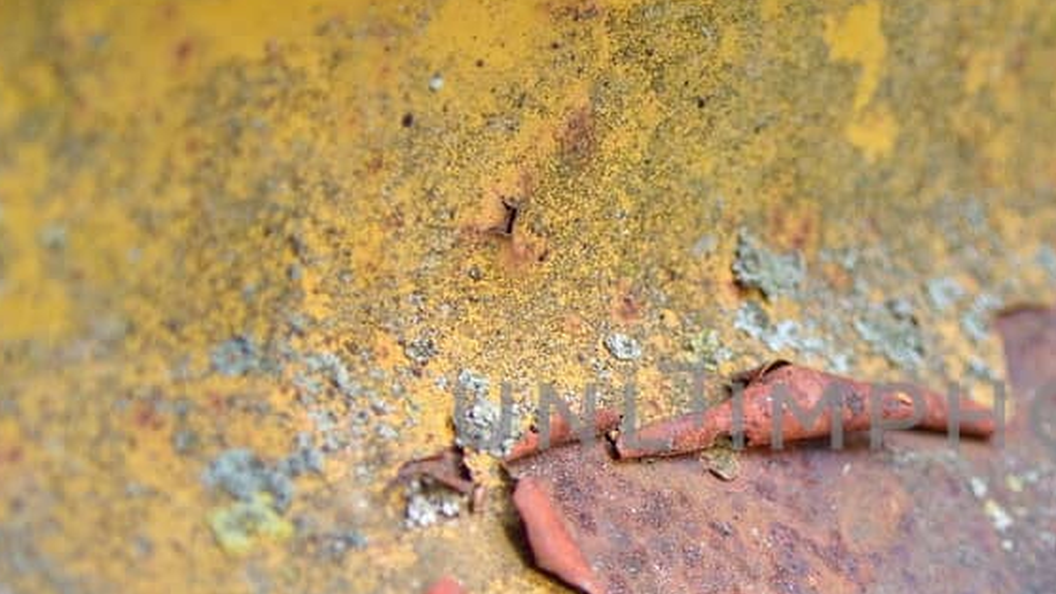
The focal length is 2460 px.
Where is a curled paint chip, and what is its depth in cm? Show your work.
Location: (808, 414)
Edges: (620, 433), (994, 410)
Size in pixels = √((994 - 620)² + (433 - 410)²) = 375 px
Real size ≈ 3.6 cm
Distance = focal length × real size / size in pixels = 2460 × 3.6 / 375 = 23.6 cm
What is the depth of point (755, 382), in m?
0.236
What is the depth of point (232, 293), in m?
0.198
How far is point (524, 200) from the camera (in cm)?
22.1
